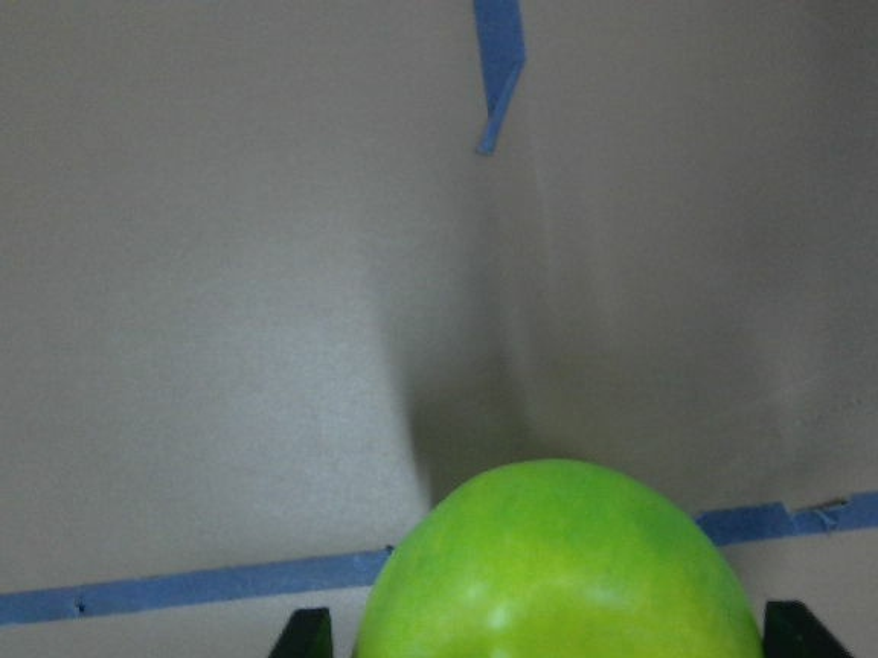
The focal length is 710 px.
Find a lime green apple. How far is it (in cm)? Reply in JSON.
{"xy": [554, 600], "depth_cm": 13.3}
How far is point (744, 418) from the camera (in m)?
0.171
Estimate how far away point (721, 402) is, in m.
0.170
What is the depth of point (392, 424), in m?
0.177
